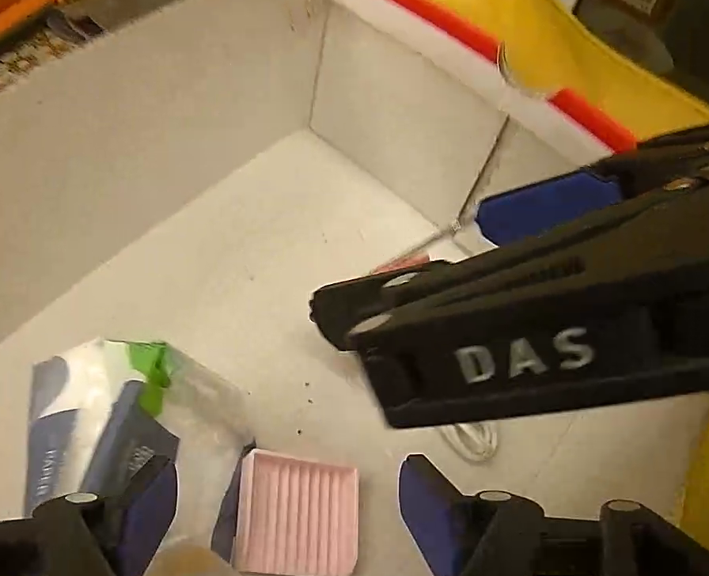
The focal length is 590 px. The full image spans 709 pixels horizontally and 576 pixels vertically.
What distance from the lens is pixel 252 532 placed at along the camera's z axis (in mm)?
193

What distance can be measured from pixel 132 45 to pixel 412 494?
0.17 meters

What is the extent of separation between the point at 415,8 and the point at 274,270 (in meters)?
0.13

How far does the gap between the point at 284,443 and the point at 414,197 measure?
143mm

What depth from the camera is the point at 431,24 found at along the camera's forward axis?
0.23 m

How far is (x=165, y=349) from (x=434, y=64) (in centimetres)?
16.0

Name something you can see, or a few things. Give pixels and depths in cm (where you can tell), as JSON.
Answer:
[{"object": "pink ridged tray", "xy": [300, 513], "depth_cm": 20.3}, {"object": "white cable", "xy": [474, 439]}]

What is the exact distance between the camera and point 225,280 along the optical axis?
0.26m

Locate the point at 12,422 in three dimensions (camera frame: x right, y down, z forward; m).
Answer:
(-0.137, 0.053, 0.205)

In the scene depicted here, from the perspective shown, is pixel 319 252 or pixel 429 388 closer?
pixel 429 388

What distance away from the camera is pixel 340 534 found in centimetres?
20.5

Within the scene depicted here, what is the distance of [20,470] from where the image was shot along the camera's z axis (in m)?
0.20

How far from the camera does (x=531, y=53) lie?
0.44 meters

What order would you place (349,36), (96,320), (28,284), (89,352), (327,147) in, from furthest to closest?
(327,147) → (349,36) → (96,320) → (28,284) → (89,352)

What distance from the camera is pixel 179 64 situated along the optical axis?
0.21 metres

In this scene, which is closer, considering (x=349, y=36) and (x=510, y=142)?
(x=510, y=142)

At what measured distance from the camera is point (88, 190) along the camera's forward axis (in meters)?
0.21

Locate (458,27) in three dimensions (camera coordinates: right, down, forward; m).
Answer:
(0.044, -0.105, 0.221)
